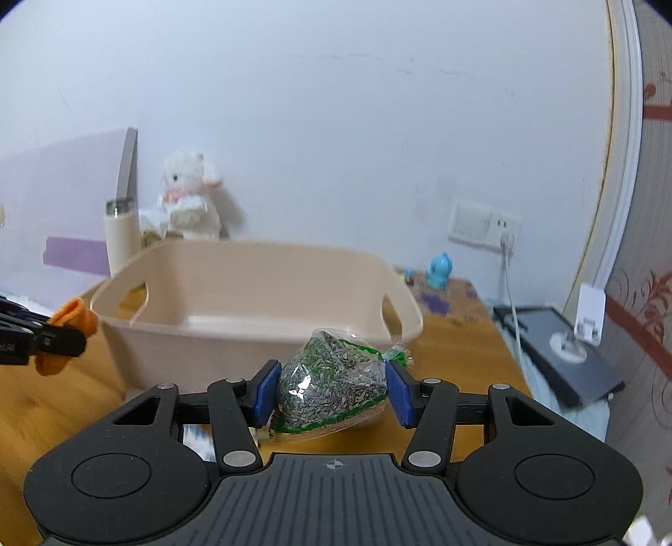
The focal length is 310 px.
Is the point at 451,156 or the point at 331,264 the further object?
the point at 451,156

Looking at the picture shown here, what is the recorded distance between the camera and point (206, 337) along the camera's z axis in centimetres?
20.4

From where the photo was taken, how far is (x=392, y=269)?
0.35 m

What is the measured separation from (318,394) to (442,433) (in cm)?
6.1

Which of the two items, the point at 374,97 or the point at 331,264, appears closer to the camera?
the point at 331,264

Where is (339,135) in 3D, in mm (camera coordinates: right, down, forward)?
(8, -323, 582)

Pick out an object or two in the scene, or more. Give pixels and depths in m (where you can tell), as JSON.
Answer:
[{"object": "blue figurine", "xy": [439, 271], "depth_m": 0.600}, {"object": "cable", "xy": [508, 270]}, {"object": "phone stand", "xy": [563, 349], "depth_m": 0.506}]

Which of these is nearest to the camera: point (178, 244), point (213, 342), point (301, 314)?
point (213, 342)

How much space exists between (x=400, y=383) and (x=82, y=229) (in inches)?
34.97

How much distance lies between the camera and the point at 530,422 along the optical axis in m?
0.07

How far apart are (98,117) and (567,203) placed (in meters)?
1.24

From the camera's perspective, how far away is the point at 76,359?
0.29 m

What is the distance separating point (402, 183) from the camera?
61.4 cm

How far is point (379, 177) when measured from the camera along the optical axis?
2.012 ft

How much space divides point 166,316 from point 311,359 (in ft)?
1.05

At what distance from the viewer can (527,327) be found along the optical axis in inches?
22.62

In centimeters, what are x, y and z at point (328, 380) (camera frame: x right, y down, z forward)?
(-0.3, 3.4, 12.1)

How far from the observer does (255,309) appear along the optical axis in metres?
0.42
